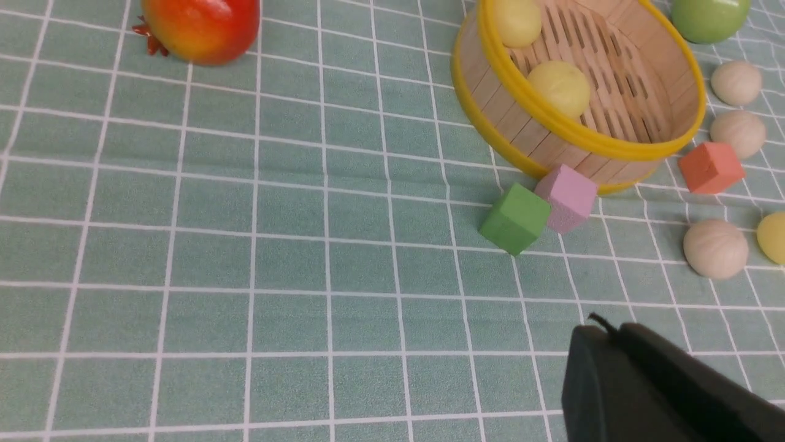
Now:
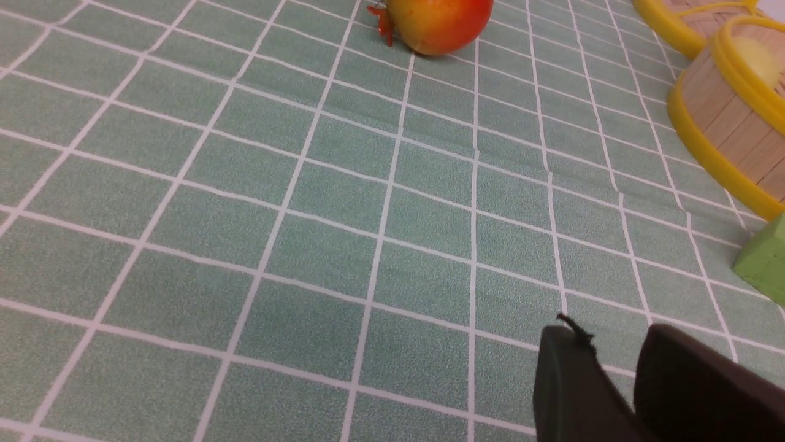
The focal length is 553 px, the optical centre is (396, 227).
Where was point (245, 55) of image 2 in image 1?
[14, 113]
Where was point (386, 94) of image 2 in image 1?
[164, 121]
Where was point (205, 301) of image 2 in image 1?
[18, 394]
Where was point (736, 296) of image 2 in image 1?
[477, 257]
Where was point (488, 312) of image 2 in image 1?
[263, 334]
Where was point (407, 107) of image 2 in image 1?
[187, 131]
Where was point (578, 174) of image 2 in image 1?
[354, 166]
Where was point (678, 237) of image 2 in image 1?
[437, 212]
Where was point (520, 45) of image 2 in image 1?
[307, 14]
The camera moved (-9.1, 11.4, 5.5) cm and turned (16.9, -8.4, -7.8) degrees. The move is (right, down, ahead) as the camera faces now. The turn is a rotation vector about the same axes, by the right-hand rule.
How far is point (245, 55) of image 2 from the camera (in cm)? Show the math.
Match in image 1: (14, 113)
Lens distortion: small
Without the rotation = (14, 113) rotated by (-16.9, 8.4, 7.8) degrees = (138, 240)
Disparity in y = 240 - 55 = 185 px
Pixels from centre = 240 - 227 = 13 px
Depth = (focal length · move down - pixels from centre · move ahead) / disparity = (553 · 11.4 - 13 · 5.5) / 185 = (6304.2 - 71.5) / 185 = 6232.7 / 185 = 33.7 cm
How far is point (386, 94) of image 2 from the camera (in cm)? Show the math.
Match in image 1: (164, 121)
Lens distortion: small
Without the rotation = (164, 121) rotated by (-16.9, 8.4, 7.8) degrees = (262, 263)
Disparity in y = 263 - 94 = 169 px
Pixels from centre = 263 - 227 = 36 px
Depth = (focal length · move down - pixels from centre · move ahead) / disparity = (553 · 11.4 - 36 · 5.5) / 169 = (6304.2 - 198) / 169 = 6106.2 / 169 = 36.1 cm
